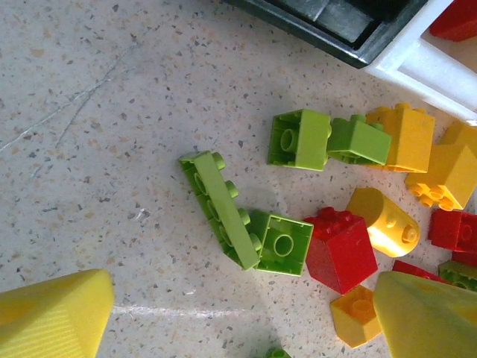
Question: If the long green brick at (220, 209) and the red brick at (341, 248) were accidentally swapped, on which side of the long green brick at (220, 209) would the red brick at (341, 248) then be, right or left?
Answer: left

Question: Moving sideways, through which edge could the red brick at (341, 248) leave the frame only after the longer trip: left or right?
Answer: left

